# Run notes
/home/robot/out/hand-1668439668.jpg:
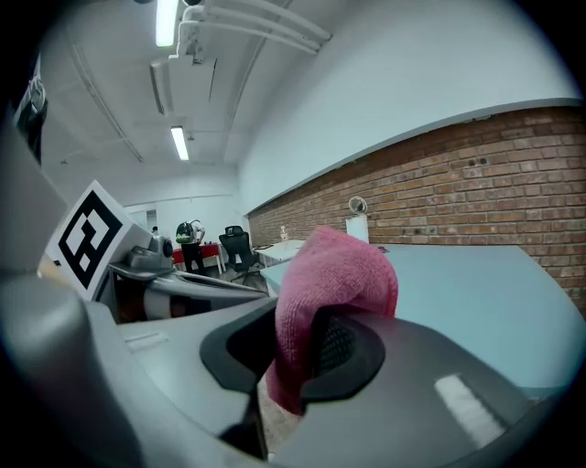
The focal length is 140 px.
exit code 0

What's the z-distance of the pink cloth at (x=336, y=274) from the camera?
0.07 meters.
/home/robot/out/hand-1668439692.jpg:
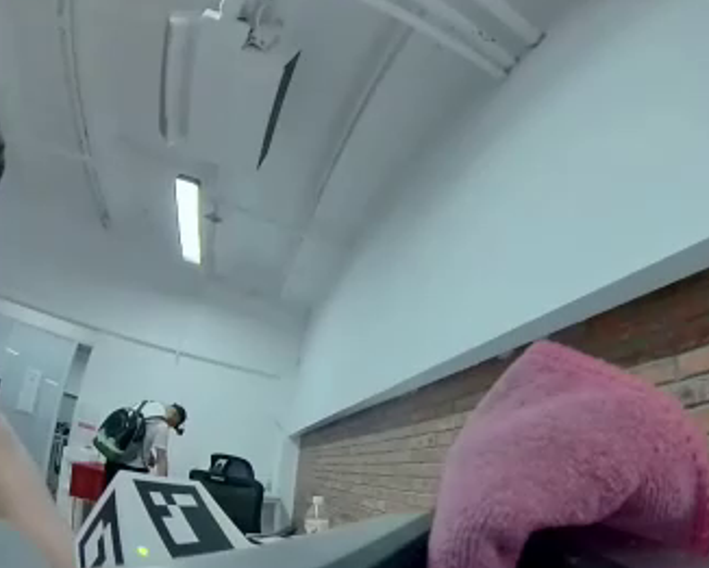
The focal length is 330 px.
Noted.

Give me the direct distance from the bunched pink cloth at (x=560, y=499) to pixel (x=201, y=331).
4.62 meters.
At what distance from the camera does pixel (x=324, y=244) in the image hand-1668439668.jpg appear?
0.10 meters.
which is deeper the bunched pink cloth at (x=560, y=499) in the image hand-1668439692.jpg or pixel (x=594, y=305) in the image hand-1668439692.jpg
Pixel (x=594, y=305) in the image hand-1668439692.jpg.
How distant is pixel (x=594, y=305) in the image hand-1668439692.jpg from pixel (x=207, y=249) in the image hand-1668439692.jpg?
4.12 meters.
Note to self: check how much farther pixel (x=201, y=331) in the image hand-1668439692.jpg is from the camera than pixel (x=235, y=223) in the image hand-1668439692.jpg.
0.68 meters.
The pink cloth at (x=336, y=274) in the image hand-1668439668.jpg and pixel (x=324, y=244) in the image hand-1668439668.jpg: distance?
0.03 meters.
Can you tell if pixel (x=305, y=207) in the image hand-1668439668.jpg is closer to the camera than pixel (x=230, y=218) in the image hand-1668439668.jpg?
Yes.
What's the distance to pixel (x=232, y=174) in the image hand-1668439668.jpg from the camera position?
3.87 meters.
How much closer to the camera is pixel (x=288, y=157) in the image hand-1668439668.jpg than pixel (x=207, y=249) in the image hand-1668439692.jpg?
2.50 meters.
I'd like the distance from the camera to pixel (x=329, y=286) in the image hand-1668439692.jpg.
3.75 meters.
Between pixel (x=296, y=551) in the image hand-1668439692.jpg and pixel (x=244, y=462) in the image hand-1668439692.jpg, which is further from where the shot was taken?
Pixel (x=244, y=462) in the image hand-1668439692.jpg.
